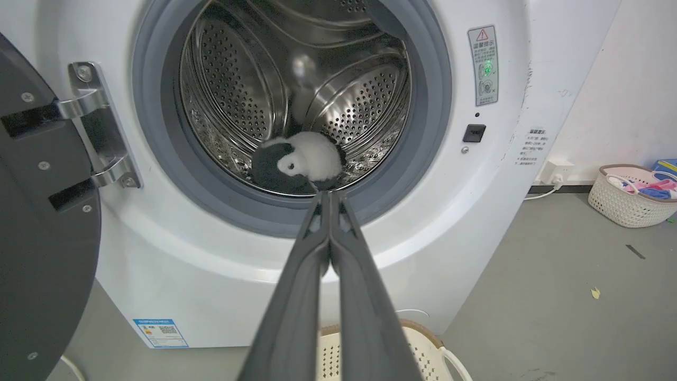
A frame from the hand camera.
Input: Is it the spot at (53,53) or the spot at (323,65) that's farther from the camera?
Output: The spot at (323,65), by depth.
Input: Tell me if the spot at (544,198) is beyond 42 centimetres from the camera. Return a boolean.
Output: True
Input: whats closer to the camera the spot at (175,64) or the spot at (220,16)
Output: Looks like the spot at (175,64).
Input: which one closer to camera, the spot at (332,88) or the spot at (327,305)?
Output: That would be the spot at (327,305).
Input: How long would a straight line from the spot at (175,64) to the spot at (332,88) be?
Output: Somewhere around 42.0 centimetres.
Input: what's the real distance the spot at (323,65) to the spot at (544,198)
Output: It comes to 105.4 centimetres.
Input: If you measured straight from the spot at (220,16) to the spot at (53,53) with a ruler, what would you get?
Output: Looks like 39.6 centimetres.
